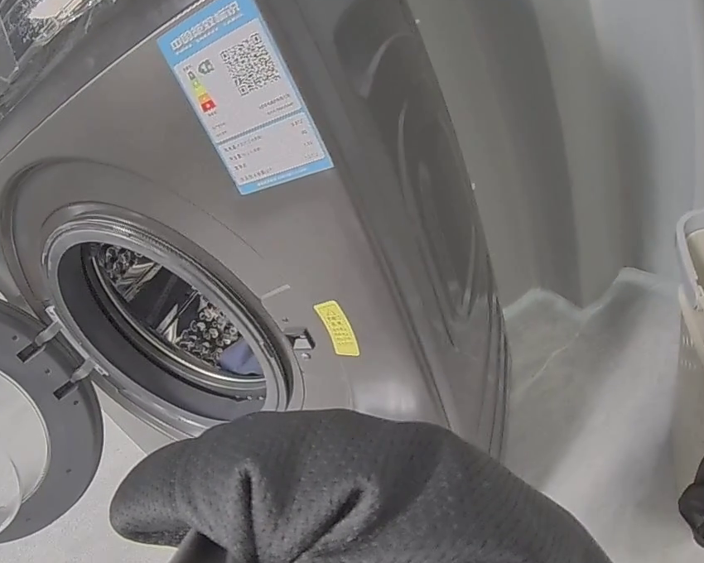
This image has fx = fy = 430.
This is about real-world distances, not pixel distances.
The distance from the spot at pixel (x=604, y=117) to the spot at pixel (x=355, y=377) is 64.6 cm.
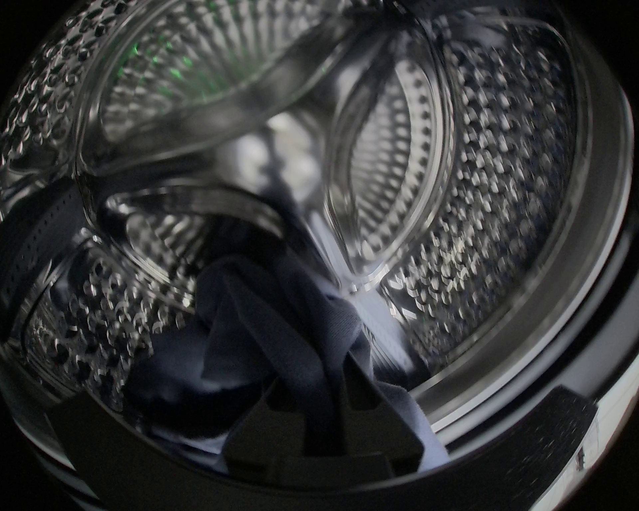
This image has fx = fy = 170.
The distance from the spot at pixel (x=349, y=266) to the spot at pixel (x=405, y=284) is 10.9 cm.
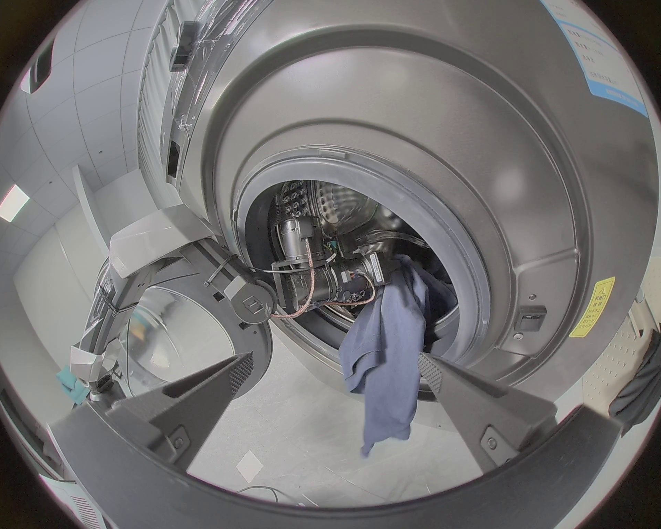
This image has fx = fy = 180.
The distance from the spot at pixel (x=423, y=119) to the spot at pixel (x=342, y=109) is 4.5 cm.
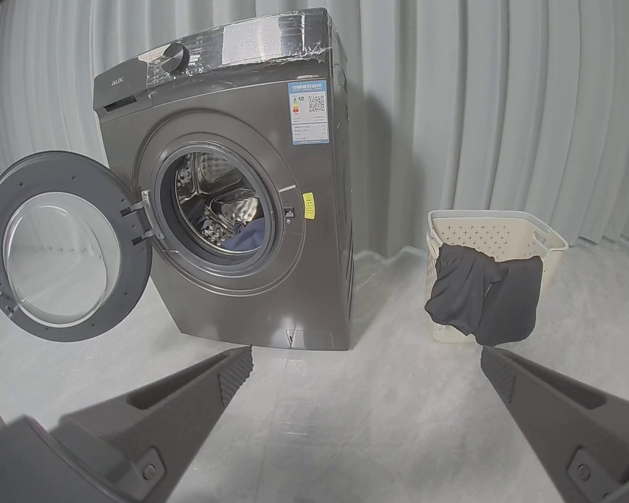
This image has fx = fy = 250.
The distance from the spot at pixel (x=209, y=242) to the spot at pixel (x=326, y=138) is 46.1 cm.
